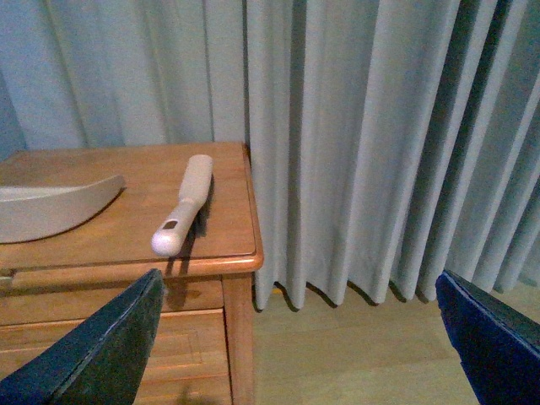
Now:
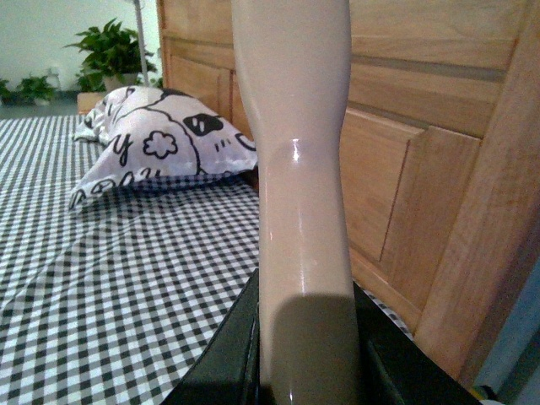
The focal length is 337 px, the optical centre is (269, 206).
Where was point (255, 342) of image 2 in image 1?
on the gripper
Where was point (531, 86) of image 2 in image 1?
out of view
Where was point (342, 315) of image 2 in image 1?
on the gripper
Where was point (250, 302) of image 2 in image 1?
on the gripper
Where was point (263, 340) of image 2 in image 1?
moved
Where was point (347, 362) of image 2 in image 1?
on the gripper
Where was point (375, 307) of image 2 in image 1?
on the gripper
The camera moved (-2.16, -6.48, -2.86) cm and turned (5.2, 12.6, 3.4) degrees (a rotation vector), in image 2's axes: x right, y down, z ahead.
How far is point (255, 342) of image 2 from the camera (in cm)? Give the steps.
Match in image 1: it moves with the camera, so can't triangulate
Depth by eye ≈ 7.4 cm
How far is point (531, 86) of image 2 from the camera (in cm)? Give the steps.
Match in image 1: out of view, so can't triangulate
Depth by eye ≈ 29.9 cm
